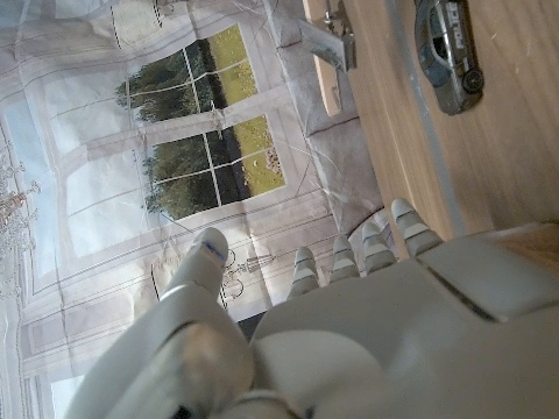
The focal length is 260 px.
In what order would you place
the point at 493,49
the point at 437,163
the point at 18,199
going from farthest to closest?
the point at 18,199 → the point at 437,163 → the point at 493,49

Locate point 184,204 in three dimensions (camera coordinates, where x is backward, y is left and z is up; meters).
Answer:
(-0.494, 0.170, 0.008)

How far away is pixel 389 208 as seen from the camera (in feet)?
1.41

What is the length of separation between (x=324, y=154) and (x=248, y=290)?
10.59 inches

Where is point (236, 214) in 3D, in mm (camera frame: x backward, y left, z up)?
(-482, 75, -10)

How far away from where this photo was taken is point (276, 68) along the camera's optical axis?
535 millimetres

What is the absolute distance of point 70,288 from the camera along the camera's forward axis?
20.66 inches

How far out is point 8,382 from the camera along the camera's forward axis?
56.4 centimetres

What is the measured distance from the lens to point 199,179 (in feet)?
1.67

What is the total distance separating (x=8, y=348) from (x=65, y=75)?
1.726 feet

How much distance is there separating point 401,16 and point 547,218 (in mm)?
188

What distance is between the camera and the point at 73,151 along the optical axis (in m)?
0.55

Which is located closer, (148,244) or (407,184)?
(407,184)

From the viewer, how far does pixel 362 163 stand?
0.48 meters

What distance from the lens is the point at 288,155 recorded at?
0.50 meters

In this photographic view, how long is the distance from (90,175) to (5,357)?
0.39 metres

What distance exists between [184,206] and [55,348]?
350mm

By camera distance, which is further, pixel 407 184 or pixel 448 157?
pixel 407 184

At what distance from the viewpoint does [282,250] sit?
463 mm

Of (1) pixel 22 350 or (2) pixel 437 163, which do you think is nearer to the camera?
(2) pixel 437 163

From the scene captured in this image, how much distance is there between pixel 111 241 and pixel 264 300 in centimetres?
29.5

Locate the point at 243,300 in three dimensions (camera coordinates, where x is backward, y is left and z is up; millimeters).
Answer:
(-460, 60, -148)

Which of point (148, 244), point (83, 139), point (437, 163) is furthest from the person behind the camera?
point (83, 139)
